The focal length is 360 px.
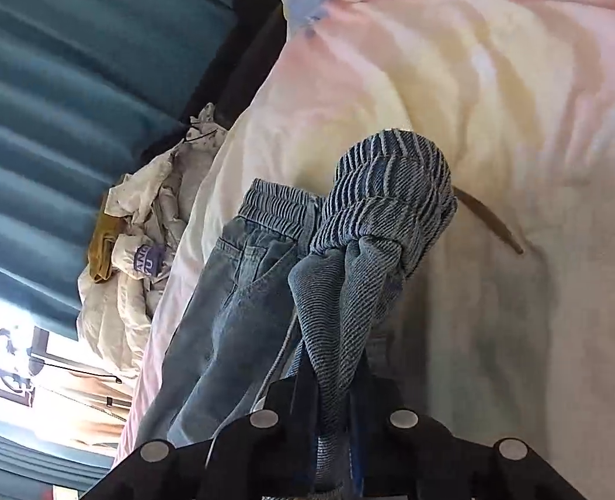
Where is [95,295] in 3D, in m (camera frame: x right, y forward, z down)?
(-0.794, 1.161, 0.164)

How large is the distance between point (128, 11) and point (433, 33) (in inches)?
58.07

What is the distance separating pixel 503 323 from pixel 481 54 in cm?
22.2

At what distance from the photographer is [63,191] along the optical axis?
122.2 cm

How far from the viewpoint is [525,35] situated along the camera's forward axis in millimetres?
206

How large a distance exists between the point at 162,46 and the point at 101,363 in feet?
4.243

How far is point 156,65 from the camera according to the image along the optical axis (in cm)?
128.5

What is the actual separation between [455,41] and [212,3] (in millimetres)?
1537

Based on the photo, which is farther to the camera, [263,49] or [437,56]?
[263,49]

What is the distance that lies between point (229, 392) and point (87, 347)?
1.110 m

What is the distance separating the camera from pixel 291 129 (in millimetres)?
452

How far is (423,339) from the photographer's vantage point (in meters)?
0.229

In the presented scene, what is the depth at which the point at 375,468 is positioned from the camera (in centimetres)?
6.2

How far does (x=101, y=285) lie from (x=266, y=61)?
3.170ft

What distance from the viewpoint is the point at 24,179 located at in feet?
3.630

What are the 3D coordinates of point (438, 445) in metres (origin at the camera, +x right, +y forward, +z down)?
(0.027, 0.063, 0.041)

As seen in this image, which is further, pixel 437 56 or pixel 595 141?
pixel 437 56

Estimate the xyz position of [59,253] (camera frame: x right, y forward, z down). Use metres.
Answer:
(-1.063, 1.267, 0.012)

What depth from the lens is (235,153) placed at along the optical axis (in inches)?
21.68

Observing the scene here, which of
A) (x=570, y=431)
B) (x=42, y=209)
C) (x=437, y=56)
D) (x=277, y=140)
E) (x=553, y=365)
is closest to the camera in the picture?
(x=570, y=431)

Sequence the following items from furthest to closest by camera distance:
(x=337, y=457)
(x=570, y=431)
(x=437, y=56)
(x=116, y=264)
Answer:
(x=116, y=264), (x=437, y=56), (x=570, y=431), (x=337, y=457)

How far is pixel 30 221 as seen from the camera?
1.169 m

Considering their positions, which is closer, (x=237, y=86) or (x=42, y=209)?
(x=237, y=86)
